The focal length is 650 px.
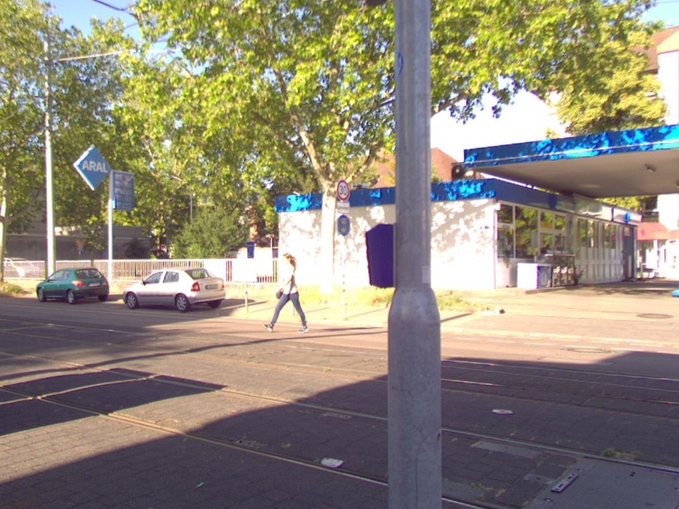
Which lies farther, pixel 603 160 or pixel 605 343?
pixel 603 160

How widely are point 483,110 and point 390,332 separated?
10.1m

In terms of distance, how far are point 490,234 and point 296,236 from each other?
846cm

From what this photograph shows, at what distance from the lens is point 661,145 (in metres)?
21.0

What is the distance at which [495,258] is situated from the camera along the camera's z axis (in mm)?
23964

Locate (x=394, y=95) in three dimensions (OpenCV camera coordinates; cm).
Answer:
(15, -45, 193)

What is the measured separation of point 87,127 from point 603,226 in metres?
28.2

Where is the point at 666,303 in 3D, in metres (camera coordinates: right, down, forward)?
(9.29, 1.38, 20.42)

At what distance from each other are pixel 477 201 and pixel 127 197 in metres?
16.8

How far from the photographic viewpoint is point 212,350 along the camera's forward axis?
978 centimetres

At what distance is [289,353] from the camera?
32.0ft

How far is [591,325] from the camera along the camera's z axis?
51.8 feet

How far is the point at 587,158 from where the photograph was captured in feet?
75.6

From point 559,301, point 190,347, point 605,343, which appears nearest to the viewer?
point 190,347

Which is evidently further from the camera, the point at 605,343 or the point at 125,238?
the point at 125,238

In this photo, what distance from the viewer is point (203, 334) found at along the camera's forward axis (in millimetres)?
12471

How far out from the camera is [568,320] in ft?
55.2

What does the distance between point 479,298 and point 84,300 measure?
48.4ft

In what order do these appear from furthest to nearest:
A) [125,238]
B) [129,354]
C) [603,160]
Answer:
[125,238]
[603,160]
[129,354]

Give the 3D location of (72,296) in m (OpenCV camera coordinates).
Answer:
(-10.50, 1.61, 24.30)

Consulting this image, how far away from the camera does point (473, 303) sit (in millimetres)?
19875

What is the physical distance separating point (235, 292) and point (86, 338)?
13.6 meters
